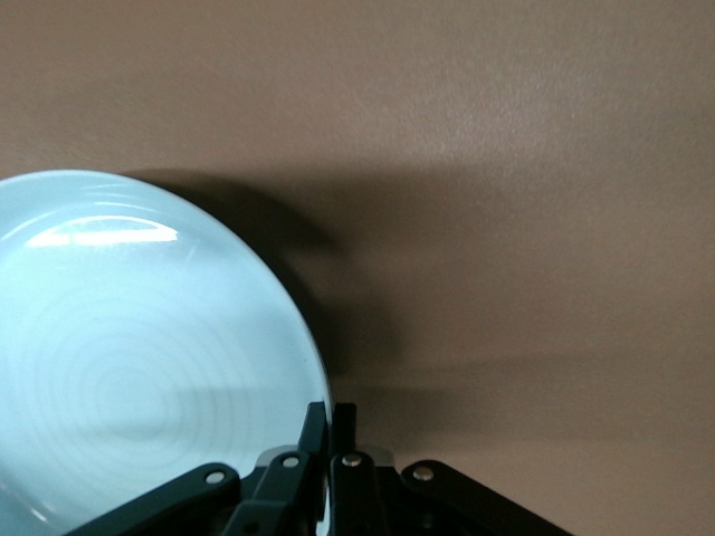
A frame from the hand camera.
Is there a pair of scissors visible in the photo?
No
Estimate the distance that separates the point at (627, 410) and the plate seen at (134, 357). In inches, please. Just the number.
7.5
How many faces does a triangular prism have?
Five faces
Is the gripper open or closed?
Nearly closed
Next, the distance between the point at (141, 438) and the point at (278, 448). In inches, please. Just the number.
2.4
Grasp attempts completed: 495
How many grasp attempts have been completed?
A total of 495 grasp attempts have been completed.
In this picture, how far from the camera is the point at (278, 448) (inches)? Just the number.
6.3
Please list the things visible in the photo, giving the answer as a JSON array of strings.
["plate", "brown surface", "black gripper"]
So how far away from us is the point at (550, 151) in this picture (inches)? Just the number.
5.6
